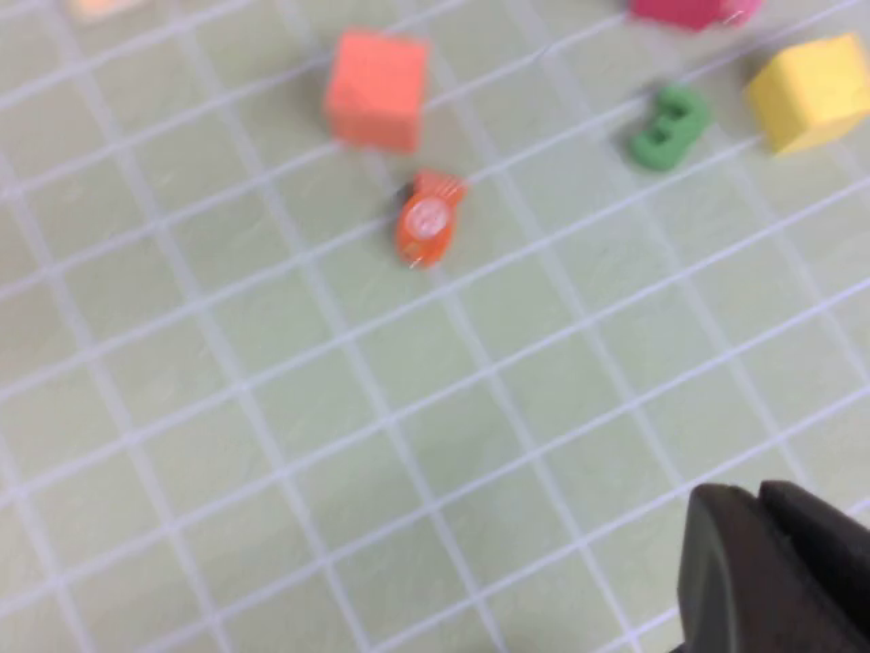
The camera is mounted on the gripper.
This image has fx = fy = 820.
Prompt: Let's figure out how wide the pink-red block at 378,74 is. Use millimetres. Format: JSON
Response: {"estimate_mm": 38}

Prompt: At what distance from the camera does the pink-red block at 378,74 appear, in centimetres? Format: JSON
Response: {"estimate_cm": 34.0}

